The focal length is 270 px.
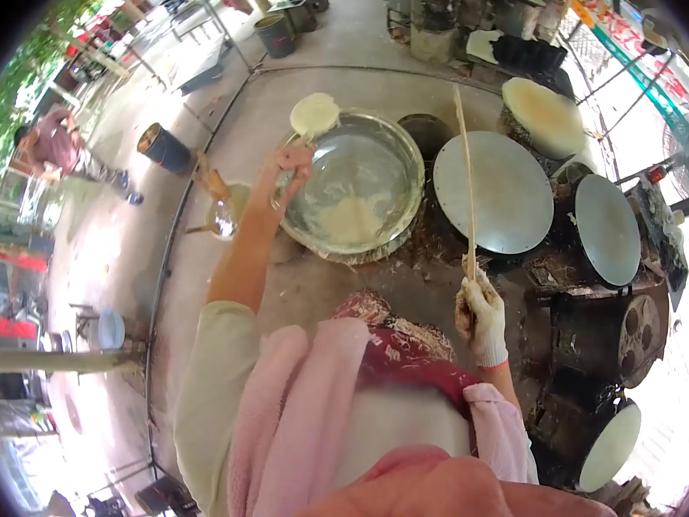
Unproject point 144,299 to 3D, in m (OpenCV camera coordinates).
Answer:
(-1.572, 0.288, 1.625)

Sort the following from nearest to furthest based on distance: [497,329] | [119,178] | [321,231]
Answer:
[497,329] < [321,231] < [119,178]

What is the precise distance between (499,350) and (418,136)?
1.230 m

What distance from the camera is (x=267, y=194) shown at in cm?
37.1

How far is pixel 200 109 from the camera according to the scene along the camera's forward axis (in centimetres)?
194.1

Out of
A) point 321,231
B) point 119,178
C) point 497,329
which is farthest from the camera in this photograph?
point 119,178

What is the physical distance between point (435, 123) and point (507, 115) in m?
0.374

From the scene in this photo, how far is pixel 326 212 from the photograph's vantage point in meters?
0.957

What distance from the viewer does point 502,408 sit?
22.3cm

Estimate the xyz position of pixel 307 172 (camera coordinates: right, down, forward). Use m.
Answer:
(-0.058, -0.133, 0.394)

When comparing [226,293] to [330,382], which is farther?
[226,293]

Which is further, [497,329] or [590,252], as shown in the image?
[590,252]

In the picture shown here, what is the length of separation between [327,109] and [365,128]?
458 millimetres

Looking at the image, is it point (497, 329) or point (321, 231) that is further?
point (321, 231)

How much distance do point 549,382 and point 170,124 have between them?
3462 mm

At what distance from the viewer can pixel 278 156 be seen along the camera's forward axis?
0.379 m

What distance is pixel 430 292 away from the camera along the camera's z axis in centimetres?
141.0

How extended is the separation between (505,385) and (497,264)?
0.805m

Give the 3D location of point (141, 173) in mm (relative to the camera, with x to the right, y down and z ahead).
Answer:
(-1972, -855, 1921)

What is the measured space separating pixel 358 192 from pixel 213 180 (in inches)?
23.90

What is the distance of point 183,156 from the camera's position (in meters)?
1.816

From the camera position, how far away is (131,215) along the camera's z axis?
176.6 cm

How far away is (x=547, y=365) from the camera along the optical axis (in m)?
0.971
